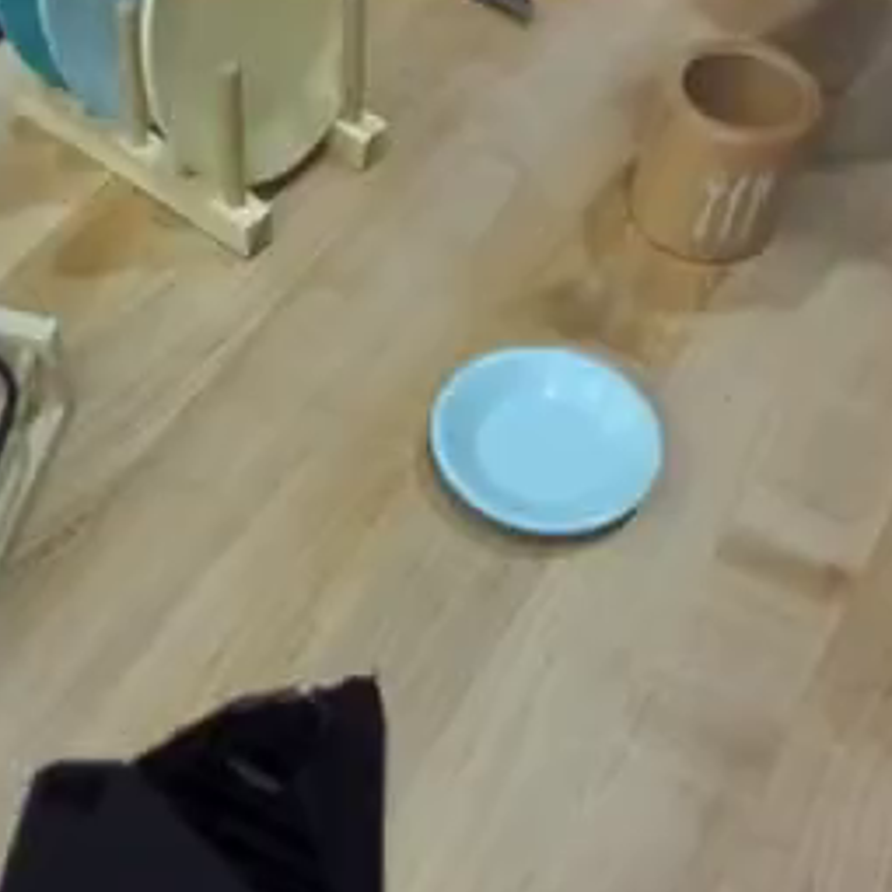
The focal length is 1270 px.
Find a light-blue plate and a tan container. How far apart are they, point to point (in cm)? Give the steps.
Light-blue plate: at (543, 418), depth ≈ 44.8 cm
Tan container: at (743, 103), depth ≈ 48.8 cm
Gap in the image plane ≈ 15.1 cm
Depth gap = 48.8 - 44.8 = 4.0 cm
Straight-line distance = sqrt(gap in the image plane^2 + depth gap^2) = sqrt(15.1^2 + 4.0^2) = 15.6 cm
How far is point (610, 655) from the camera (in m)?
0.404
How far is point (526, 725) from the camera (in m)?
0.390
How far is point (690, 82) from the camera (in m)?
0.472
